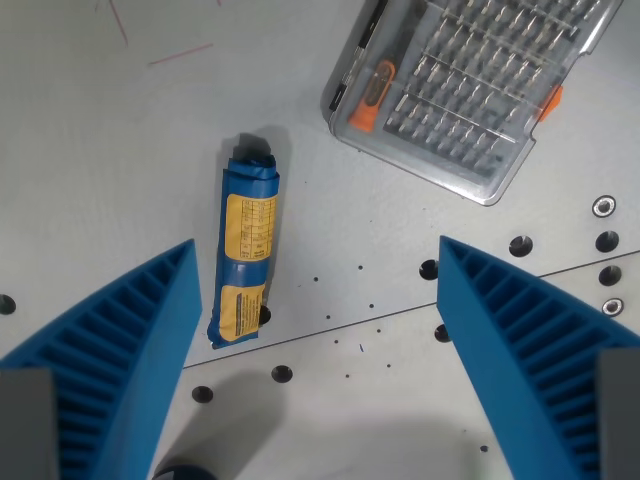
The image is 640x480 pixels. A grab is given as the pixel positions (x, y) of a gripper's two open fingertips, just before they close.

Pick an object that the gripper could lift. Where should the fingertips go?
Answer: [[203, 245], [284, 255]]

